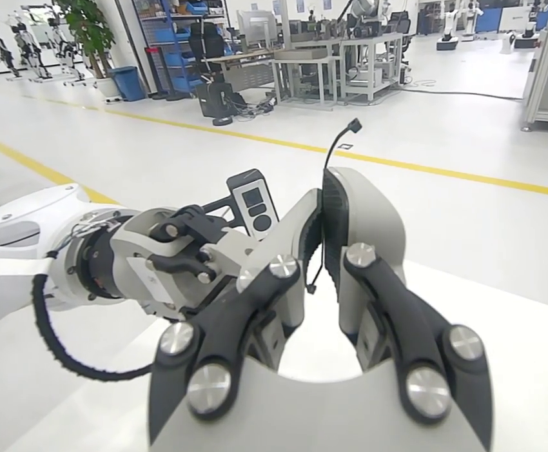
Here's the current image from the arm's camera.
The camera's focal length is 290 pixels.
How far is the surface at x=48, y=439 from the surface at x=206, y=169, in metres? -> roughly 2.35 metres
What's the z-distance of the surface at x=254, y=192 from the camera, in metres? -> Somewhere near 0.28 metres.
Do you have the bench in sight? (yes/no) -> yes
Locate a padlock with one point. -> I don't see any padlock in this image.
